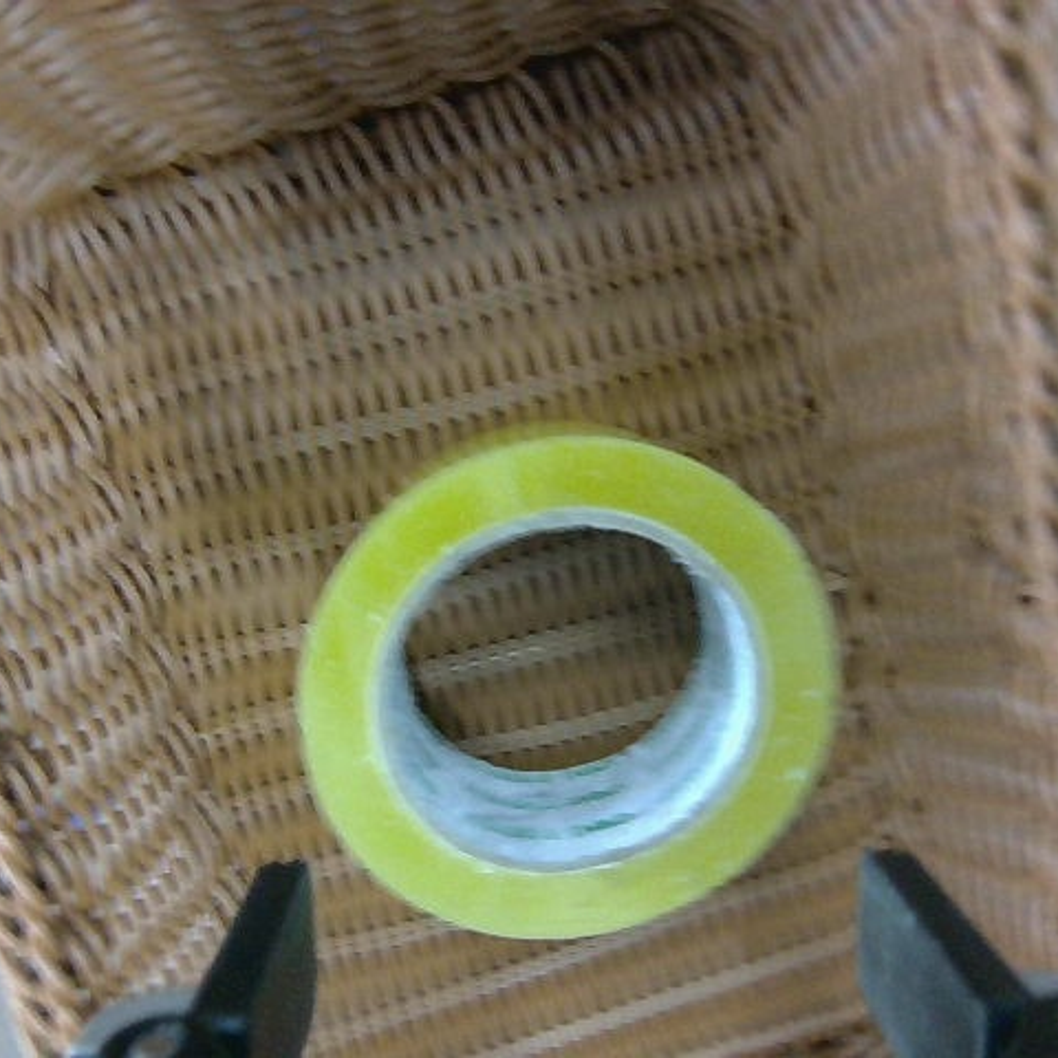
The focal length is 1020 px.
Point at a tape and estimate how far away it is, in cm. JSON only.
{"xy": [598, 847], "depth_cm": 21.8}
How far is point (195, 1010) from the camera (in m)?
0.11
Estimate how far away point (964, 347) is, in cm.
19.8
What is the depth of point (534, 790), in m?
0.25
